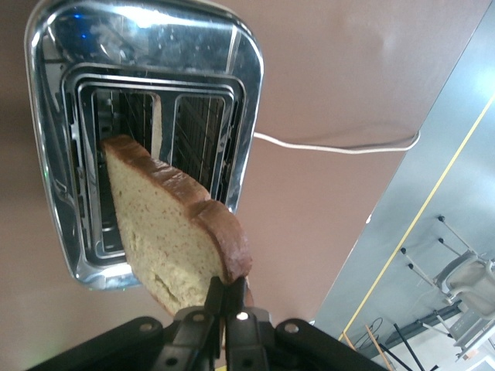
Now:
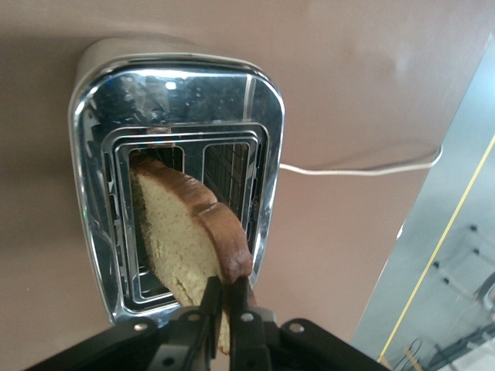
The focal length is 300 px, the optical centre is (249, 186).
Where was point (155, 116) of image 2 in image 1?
[123, 55]
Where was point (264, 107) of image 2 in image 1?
[243, 61]
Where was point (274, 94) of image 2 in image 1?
[254, 50]
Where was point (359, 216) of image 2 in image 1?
[334, 194]
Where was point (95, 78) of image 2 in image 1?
[55, 3]
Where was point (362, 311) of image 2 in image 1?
[329, 287]
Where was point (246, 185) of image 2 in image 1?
[219, 144]
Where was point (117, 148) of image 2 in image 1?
[79, 88]
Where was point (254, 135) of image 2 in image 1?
[231, 91]
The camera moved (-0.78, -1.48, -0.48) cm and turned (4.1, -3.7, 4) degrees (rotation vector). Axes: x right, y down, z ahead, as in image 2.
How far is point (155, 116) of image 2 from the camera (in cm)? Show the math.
Same point in image 1: (123, 55)
Lens distortion: small
Corrected for the turn = (123, 55) rotated by (-4.1, 3.7, -4) degrees = (141, 91)
Parallax in y = 91 − 116 = -25 px
Pixels from centre = 91 − 186 = -95 px
Depth = (focal length × move down − pixels from centre × move ahead) ÷ parallax = (300 × (-1.48) − (-95) × (-0.48)) ÷ (-25) = (-444 − 45.6) ÷ (-25) = -489.6 ÷ (-25) = 19.6 cm
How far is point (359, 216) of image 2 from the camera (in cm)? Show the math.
Same point in image 1: (334, 194)
Lens distortion: small
Corrected for the turn = (334, 194) rotated by (-4.1, 3.7, -4) degrees = (357, 209)
Parallax in y = 209 − 216 = -7 px, too small to triangulate
Depth by eye ≈ 65.4 cm
